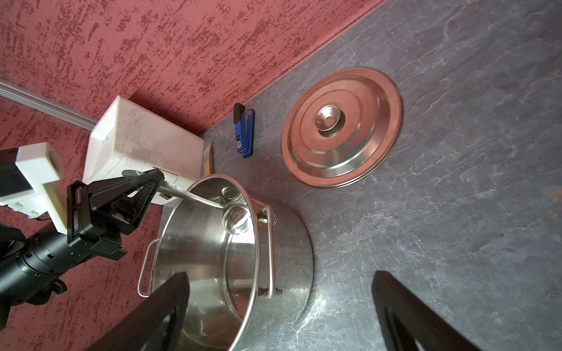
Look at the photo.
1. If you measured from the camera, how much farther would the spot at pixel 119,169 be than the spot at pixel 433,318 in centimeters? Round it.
49 centimetres
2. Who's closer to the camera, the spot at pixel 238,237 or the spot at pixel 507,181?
the spot at pixel 507,181
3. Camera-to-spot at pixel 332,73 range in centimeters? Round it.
47 centimetres
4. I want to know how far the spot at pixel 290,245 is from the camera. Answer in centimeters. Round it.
31 centimetres
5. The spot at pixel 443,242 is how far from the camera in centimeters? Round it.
27 centimetres
